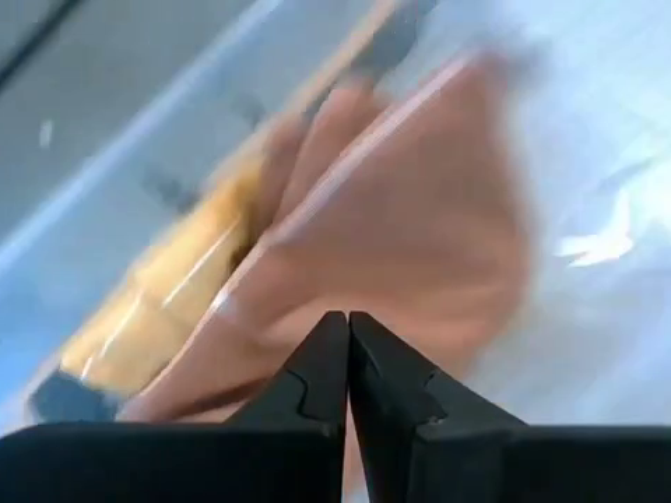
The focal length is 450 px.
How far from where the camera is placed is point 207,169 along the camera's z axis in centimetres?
32.2

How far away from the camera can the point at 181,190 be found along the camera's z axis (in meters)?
0.325

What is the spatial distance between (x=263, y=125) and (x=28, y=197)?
20.2 centimetres

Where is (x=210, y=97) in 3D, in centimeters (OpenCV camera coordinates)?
(-9.3, -11.4, 33.0)

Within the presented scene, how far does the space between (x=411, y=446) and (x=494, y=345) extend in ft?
0.784

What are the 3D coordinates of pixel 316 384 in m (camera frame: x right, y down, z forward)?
(-0.003, 0.020, 0.068)

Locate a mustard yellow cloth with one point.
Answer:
(167,292)

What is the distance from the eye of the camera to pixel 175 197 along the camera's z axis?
325 millimetres

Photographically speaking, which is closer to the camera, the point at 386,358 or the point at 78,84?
the point at 386,358

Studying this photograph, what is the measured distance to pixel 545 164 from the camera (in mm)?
294

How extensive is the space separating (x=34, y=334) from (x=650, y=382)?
416 millimetres

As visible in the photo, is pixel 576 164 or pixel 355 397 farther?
pixel 576 164

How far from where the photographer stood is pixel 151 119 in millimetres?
338

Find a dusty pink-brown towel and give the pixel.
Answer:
(418, 210)

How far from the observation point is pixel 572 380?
0.901ft

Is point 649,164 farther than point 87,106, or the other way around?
point 87,106

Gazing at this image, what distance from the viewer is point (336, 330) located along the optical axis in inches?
3.63

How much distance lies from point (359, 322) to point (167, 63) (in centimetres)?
32.1

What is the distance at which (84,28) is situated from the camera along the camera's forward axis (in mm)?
360
